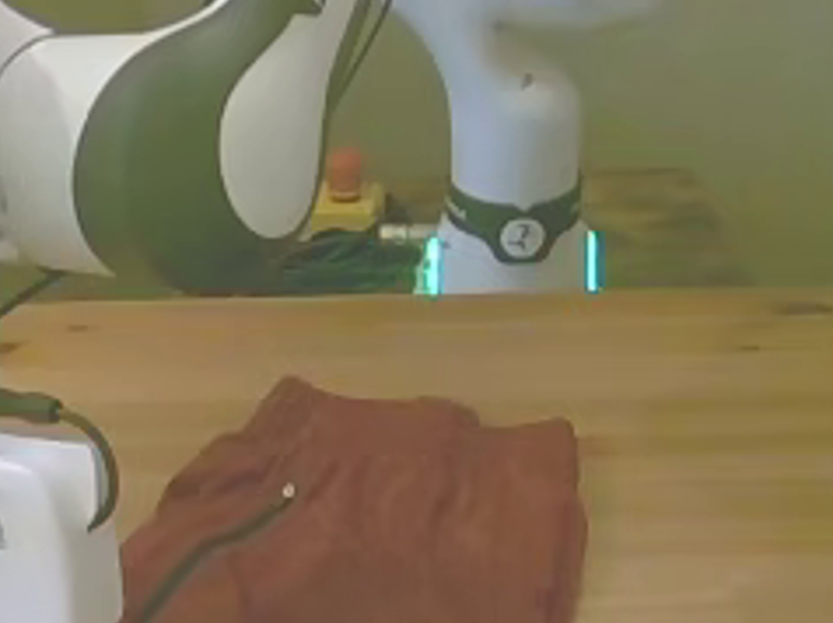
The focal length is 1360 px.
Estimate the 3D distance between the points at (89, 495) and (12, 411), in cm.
4.2
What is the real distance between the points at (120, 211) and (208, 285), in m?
0.044
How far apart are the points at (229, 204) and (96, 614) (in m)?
0.158
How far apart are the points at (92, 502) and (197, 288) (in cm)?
8.9
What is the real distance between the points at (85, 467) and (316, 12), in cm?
19.9
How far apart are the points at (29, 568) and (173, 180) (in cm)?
14.8
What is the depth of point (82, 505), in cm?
49.0
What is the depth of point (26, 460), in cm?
48.4
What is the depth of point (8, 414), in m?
0.496
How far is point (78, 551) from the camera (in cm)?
49.1
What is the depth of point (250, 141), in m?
0.488
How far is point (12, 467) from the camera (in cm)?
48.4
